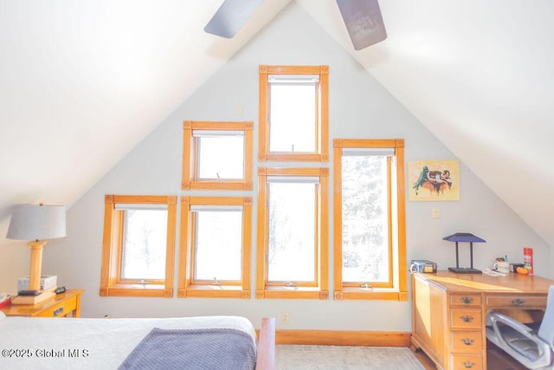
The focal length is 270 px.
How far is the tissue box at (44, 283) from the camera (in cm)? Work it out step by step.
Edge pixels: (17, 284), (57, 282)
Physical span ≈ 32.8 cm
Span in pixels = √((57 − 17)² + (284 − 282)²) = 40 px
Depth = focal length × physical span ÷ span in pixels = 270 × 32.8 ÷ 40 = 221.4 cm
